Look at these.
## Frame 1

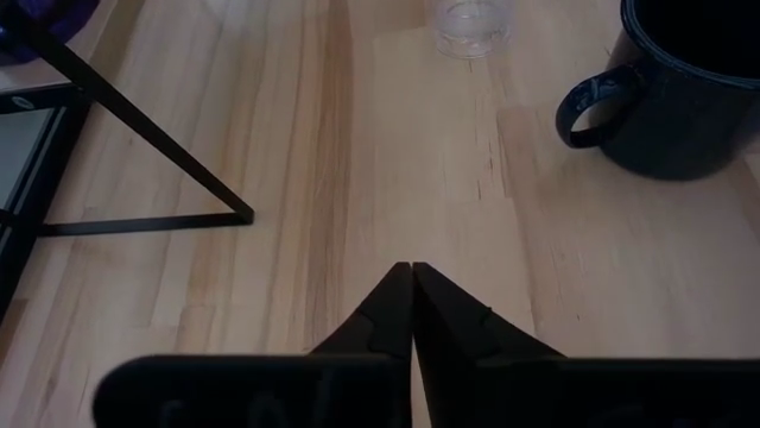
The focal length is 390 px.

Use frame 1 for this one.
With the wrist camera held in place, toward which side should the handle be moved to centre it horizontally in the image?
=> left
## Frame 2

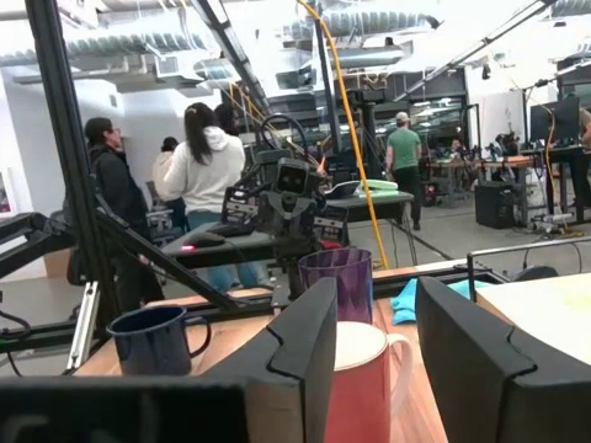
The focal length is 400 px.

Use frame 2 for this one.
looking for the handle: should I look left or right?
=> right
